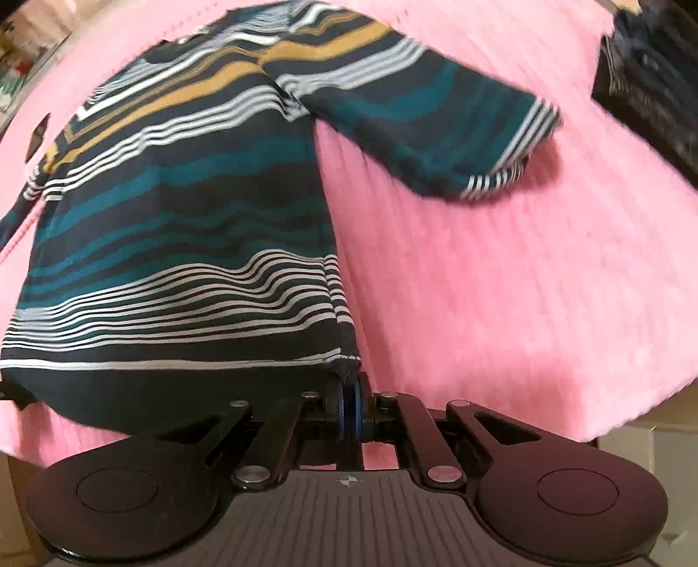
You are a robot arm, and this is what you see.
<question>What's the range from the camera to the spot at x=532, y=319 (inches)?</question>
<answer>Around 8.4 inches.</answer>
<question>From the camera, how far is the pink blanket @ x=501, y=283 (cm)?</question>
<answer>22.2 centimeters or so.</answer>
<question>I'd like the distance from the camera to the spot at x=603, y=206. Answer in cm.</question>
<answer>About 22.0 centimeters from the camera.</answer>
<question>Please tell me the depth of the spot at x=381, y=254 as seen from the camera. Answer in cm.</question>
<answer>Looks like 23.8 centimeters.</answer>
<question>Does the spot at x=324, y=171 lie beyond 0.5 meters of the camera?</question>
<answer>No.</answer>
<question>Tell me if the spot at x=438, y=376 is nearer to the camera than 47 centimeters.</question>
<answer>Yes.</answer>
